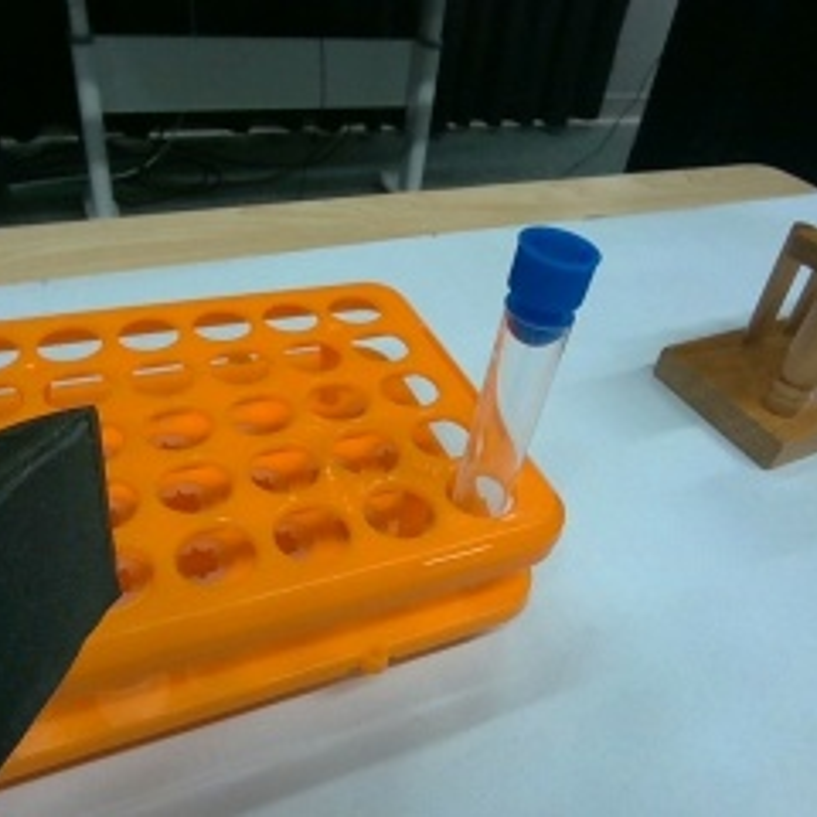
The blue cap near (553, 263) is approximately fourteen millimetres in width.
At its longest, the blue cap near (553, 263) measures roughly twenty-three millimetres.
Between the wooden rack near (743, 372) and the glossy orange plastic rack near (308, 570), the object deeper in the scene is the wooden rack.
